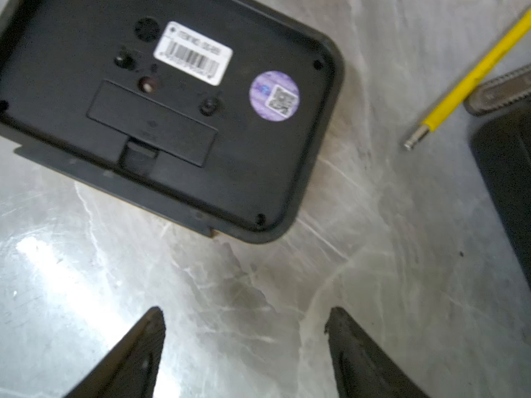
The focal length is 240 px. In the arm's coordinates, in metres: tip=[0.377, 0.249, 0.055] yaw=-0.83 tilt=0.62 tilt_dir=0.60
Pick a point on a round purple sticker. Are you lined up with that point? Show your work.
Round purple sticker: pixel (273, 93)
Going straight down, the gripper lands at: (238, 290)
Gap right in the picture: about 0.013 m
Gap up in the picture: about 0.093 m
Picture right, in the arm's axes = (cos(yaw), sin(yaw)) = (cos(-0.83), sin(-0.83)) = (0.675, -0.738)
Picture up, in the arm's axes = (-sin(yaw), cos(yaw)) = (0.738, 0.675)
Move = gap right * picture right + gap up * picture up = 0.013 * (0.675, -0.738) + 0.093 * (0.738, 0.675) = (0.077, 0.053) m
Goal = tip + move = (0.377, 0.249) + (0.077, 0.053) = (0.454, 0.302) m
Length of the move = sqrt(0.077^2 + 0.053^2) = 0.093 m
Lined up (within 0.02 m)? 0.093 >= 0.02, so no
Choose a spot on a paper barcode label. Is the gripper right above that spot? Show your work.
Paper barcode label: pixel (186, 50)
Going straight down, the gripper lands at: (238, 290)
Gap right in the picture: about -0.029 m
Gap up in the picture: about 0.111 m
Picture right, in the arm's axes = (cos(yaw), sin(yaw)) = (cos(-0.83), sin(-0.83)) = (0.675, -0.738)
Picture up, in the arm's axes = (-sin(yaw), cos(yaw)) = (0.738, 0.675)
Move = gap right * picture right + gap up * picture up = -0.029 * (0.675, -0.738) + 0.111 * (0.738, 0.675) = (0.062, 0.096) m
Goal = tip + move = (0.377, 0.249) + (0.062, 0.096) = (0.439, 0.345) m
Length of the move = sqrt(0.062^2 + 0.096^2) = 0.114 m
Lined up (within 0.02 m)? 0.114 >= 0.02, so no
